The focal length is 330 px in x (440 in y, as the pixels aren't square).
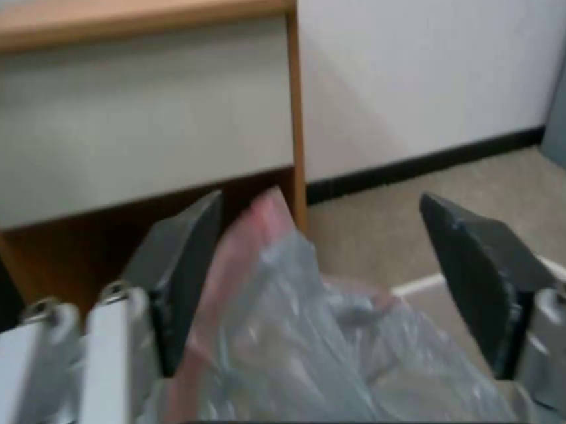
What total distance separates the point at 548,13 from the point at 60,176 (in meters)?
1.089

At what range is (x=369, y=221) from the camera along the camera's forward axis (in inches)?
31.71

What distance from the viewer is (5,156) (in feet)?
1.174

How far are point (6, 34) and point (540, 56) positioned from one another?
1118 mm

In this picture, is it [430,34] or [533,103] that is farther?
[533,103]

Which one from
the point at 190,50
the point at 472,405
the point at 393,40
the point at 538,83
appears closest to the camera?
the point at 472,405

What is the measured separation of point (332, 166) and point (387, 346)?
63.6 centimetres

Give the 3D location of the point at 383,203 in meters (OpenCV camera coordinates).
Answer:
(0.267, -0.017, 0.848)

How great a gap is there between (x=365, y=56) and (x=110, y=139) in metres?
0.577

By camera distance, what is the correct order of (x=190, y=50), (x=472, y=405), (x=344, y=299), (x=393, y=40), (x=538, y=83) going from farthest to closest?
(x=538, y=83)
(x=393, y=40)
(x=190, y=50)
(x=344, y=299)
(x=472, y=405)

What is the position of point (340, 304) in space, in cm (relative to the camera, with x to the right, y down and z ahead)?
(4.4, 5.3, 24.7)

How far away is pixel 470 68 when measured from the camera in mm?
816

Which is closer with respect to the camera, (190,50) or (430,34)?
(190,50)

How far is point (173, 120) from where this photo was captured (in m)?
0.379

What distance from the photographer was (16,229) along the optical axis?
39.8cm

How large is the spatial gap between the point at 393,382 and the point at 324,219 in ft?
2.036

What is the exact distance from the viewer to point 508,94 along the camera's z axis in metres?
0.873

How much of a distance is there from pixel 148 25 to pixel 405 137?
0.709 meters

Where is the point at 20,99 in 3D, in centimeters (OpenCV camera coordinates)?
(-27.1, -8.7, 33.8)

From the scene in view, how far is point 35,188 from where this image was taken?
37.8cm

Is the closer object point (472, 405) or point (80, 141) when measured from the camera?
point (472, 405)

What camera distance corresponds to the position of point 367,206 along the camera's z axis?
2.771 feet

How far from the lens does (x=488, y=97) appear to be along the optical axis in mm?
862
